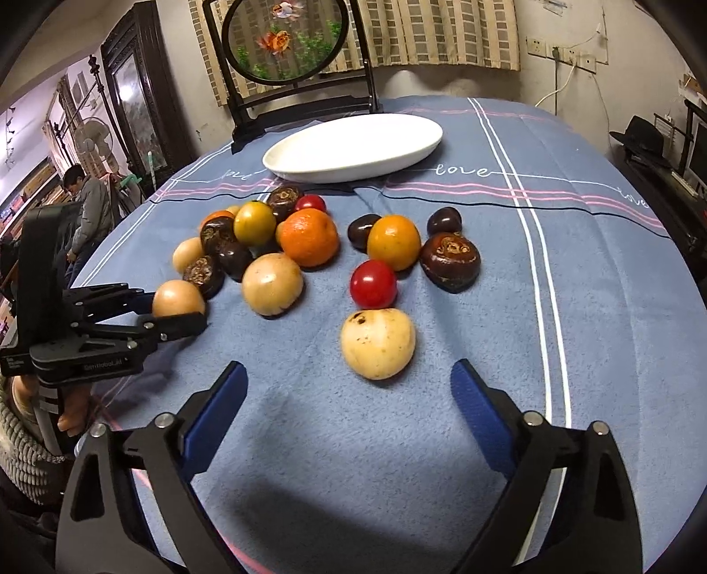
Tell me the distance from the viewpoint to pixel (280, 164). Somewhere near 35.9 cm.
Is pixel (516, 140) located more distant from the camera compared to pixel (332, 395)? yes
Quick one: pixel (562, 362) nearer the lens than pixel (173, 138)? yes
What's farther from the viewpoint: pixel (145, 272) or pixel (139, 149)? Probably pixel (139, 149).
